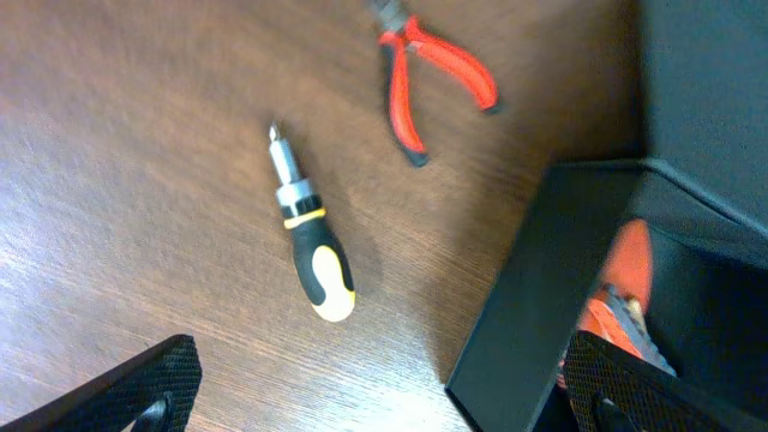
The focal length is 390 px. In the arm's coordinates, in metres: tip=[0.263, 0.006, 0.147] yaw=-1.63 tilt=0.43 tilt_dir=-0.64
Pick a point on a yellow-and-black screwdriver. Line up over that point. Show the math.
Yellow-and-black screwdriver: pixel (318, 252)
Spot straight below the gripper: (327, 254)
Gap right in the image ~ -0.005 m
Gap up in the image ~ 0.001 m
Image right, in the arm's axes = (cos(yaw), sin(yaw)) = (cos(-1.63), sin(-1.63)) = (-0.059, -0.998)
Image up, in the arm's axes = (-sin(yaw), cos(yaw)) = (0.998, -0.059)
Move = gap right * image right + gap up * image up = -0.005 * (-0.059, -0.998) + 0.001 * (0.998, -0.059) = (0.001, 0.005) m
Goal = tip + move = (0.263, 0.006) + (0.001, 0.005) = (0.264, 0.011) m
Distance to move = sqrt(0.001**2 + 0.005**2) = 0.005 m
Lined up already (within 0.02 m)? 0.005 < 0.02, so yes
